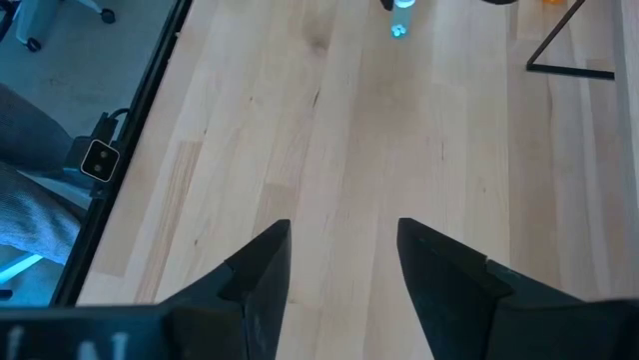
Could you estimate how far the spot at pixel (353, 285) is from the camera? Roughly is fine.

Roughly 34cm.

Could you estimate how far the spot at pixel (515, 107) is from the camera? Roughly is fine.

Roughly 39cm.

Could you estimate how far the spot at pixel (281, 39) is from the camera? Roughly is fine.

Roughly 47cm.

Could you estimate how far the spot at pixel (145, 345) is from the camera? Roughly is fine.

Roughly 4cm.

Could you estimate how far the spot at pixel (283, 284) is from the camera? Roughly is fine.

Roughly 9cm.

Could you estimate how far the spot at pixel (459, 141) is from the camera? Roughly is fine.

Roughly 39cm.

